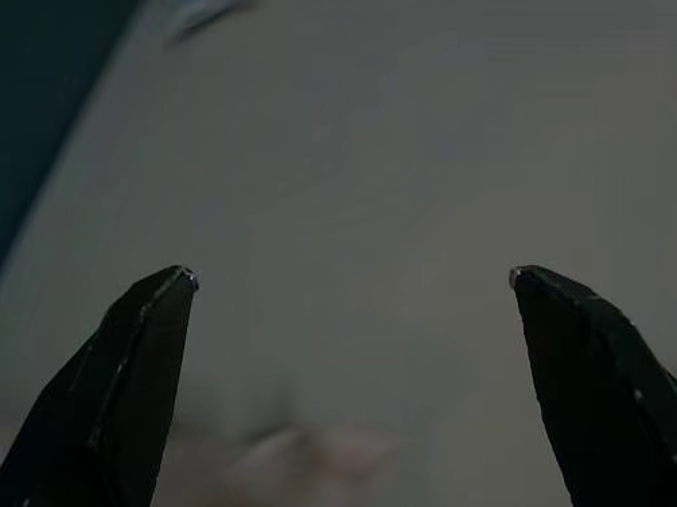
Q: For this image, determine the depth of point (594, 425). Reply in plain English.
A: The z-distance from the camera to point (594, 425) is 3.3 in.
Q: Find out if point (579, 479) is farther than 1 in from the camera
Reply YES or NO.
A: YES
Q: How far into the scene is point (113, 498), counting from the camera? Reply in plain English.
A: Point (113, 498) sits 2.9 in from the camera.
